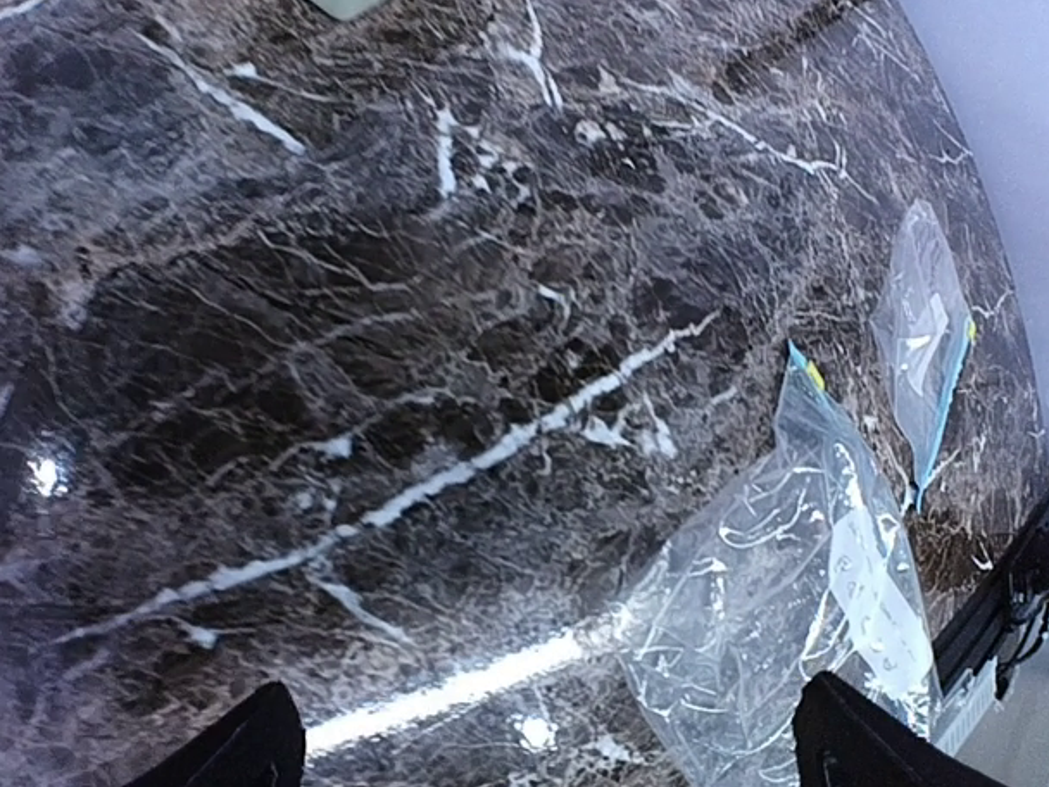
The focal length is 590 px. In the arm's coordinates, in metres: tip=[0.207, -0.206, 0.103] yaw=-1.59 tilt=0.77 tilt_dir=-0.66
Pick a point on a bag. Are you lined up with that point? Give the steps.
Bag: at (787, 584)
Where the gripper would land if lowered straight down: (400, 627)
Gap right in the image ≈ 0.173 m
Gap up in the image ≈ -0.002 m
Image right, in the arm's axes = (cos(yaw), sin(yaw)) = (cos(-1.59), sin(-1.59)) = (-0.019, -1.000)
Image up, in the arm's axes = (-sin(yaw), cos(yaw)) = (1.000, -0.019)
Move = gap right × image right + gap up × image up = 0.173 × (-0.019, -1.000) + (-0.002) × (1.000, -0.019) = (-0.005, -0.173) m
Target = tip + move = (0.207, -0.206) + (-0.005, -0.173) = (0.202, -0.379) m
Distance to move = √((-0.005)² + (-0.173)²) = 0.173 m
Lined up (within 0.02 m)? 0.173 ≥ 0.02, so no
